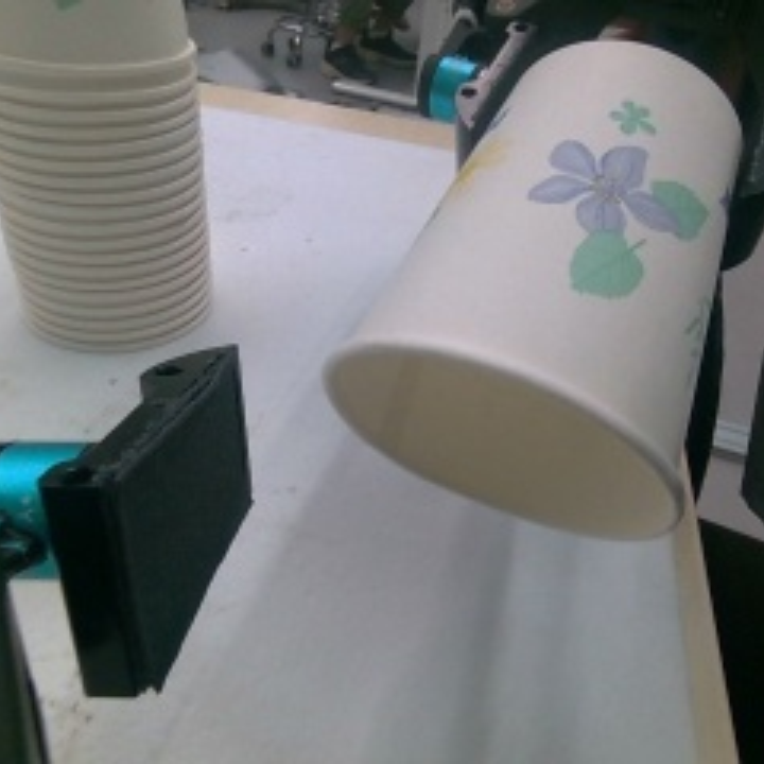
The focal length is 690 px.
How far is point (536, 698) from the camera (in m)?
0.173
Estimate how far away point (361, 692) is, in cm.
16.8
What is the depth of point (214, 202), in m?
0.375
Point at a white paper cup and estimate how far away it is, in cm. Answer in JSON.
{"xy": [514, 370], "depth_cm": 9.5}
